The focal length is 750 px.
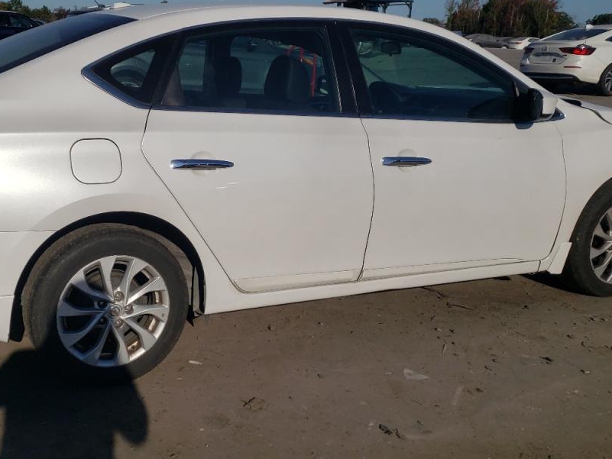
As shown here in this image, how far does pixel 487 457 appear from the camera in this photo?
3.23 m

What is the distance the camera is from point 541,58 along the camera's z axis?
1658cm

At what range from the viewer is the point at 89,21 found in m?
3.82

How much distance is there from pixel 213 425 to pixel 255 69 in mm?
1754

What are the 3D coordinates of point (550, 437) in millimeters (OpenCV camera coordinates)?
(1066, 911, 3420)

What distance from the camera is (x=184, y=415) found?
133 inches

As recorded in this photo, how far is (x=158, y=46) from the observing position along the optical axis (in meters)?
3.50

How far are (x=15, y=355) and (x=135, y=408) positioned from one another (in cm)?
88

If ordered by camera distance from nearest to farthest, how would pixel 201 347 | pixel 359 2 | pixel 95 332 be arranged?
pixel 95 332
pixel 201 347
pixel 359 2

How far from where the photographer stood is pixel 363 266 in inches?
158

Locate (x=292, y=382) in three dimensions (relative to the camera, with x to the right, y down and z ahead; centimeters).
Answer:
(-7, 76, 374)

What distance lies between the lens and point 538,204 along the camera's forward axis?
4.45 metres

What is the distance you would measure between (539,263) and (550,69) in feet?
41.8

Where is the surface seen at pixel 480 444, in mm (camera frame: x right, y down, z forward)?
(742, 921, 3321)

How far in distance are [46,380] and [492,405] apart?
2.14m

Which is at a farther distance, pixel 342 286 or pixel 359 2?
pixel 359 2

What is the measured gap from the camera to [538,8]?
193ft

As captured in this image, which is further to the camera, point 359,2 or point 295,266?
point 359,2

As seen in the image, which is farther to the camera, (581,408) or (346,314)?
(346,314)

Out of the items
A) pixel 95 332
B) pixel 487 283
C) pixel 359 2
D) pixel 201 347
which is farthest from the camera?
pixel 359 2

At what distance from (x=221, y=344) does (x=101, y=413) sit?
952 mm

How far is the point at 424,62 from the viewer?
429 centimetres

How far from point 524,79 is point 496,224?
880 millimetres
